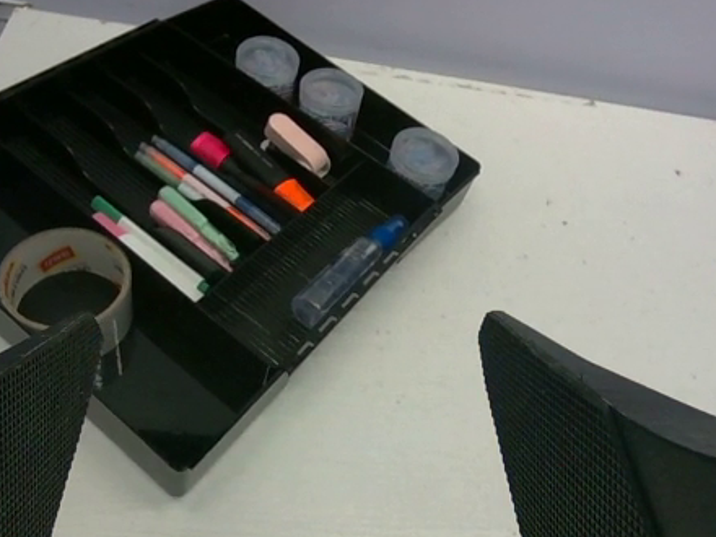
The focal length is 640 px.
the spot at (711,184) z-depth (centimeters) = 71.4
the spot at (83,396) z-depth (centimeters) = 13.8
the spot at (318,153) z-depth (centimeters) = 54.8
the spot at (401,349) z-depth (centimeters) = 49.1
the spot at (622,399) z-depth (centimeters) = 9.6
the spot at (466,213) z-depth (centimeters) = 59.8
